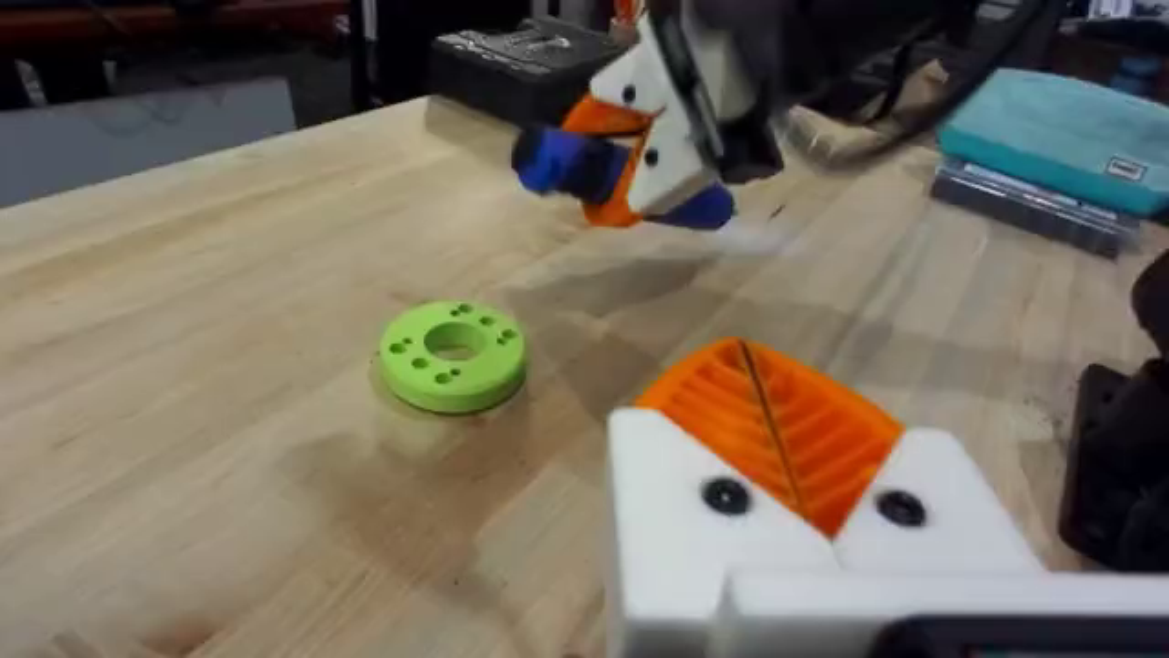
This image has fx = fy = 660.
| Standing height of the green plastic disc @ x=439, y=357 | 2.1 cm. |
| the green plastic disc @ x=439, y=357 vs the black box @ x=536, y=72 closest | The green plastic disc. |
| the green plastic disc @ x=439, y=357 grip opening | 8.4 cm. |
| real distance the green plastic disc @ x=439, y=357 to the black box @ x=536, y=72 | 41.3 cm. |
